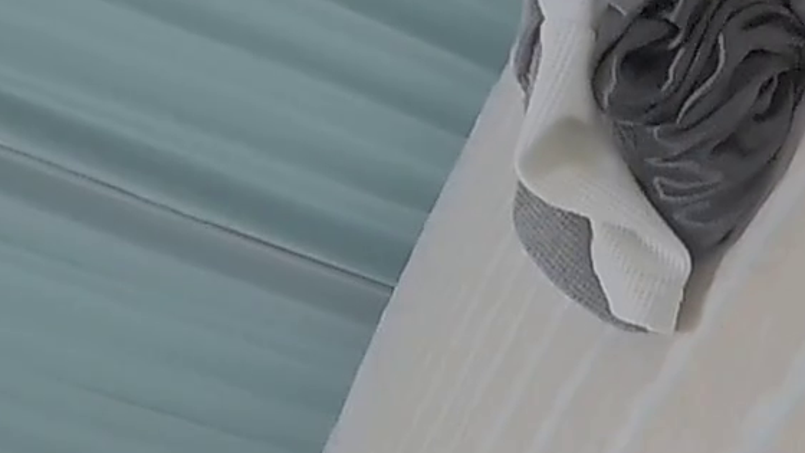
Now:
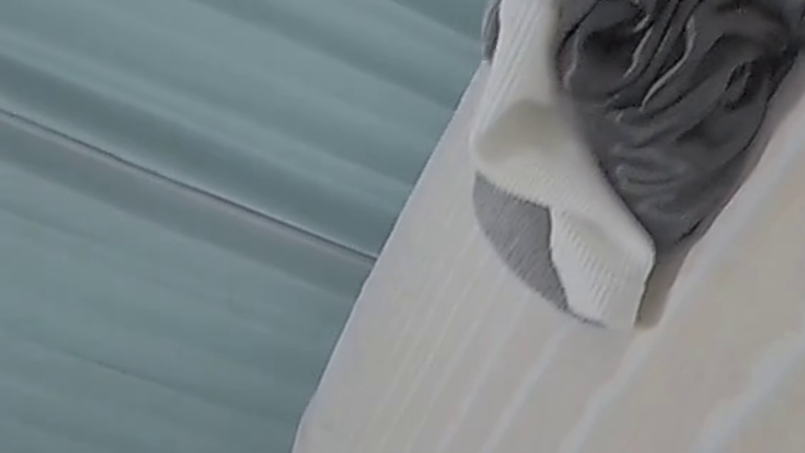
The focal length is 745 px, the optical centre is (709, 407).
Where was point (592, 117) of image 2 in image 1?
[630, 132]
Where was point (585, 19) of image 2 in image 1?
[621, 39]
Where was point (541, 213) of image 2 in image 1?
[582, 225]
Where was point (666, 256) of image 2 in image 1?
[702, 262]
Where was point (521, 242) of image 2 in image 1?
[562, 254]
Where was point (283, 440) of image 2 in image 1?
out of view
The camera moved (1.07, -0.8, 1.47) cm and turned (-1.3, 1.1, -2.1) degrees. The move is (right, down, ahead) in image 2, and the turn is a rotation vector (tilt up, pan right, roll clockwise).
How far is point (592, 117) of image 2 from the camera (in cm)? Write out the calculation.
Match in image 1: (630, 132)
Lens distortion: too large to triangulate
Depth ≈ 26.7 cm
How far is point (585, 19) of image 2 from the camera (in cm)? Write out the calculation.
Match in image 1: (621, 39)
Lens distortion: too large to triangulate
Depth ≈ 24.9 cm
